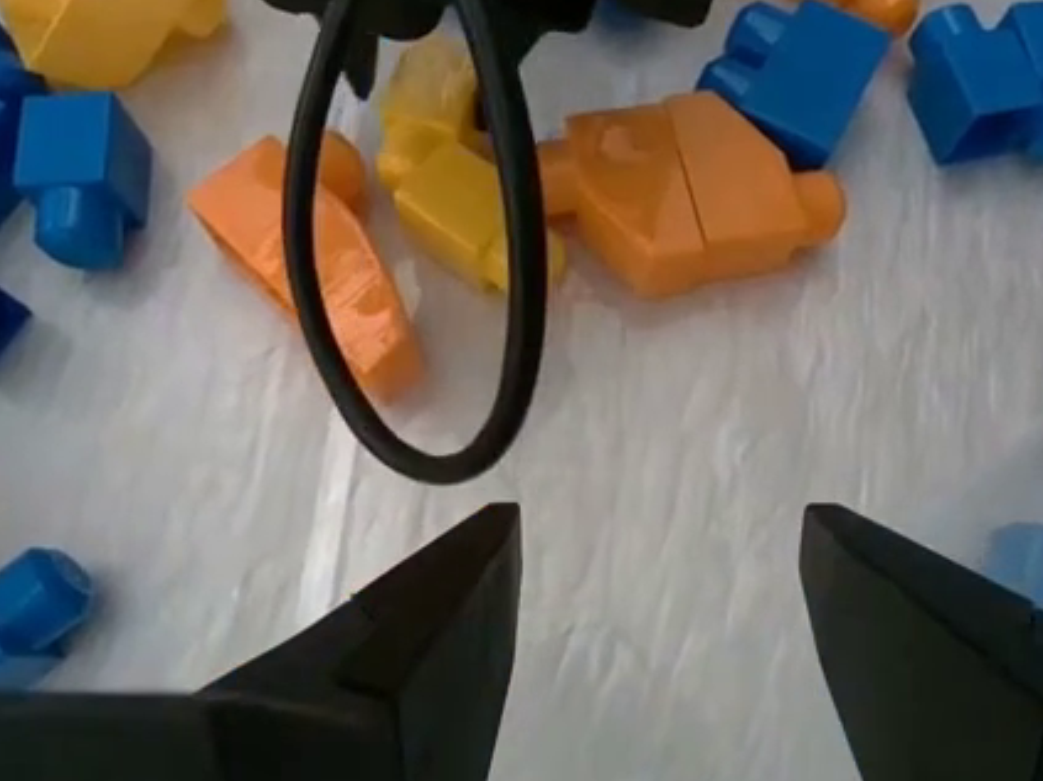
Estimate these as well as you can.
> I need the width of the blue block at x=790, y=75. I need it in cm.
~5.8 cm
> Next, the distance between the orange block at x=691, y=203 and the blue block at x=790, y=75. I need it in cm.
~6.8 cm
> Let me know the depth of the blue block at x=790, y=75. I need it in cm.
~29.6 cm
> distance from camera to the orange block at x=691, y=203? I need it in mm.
~278 mm
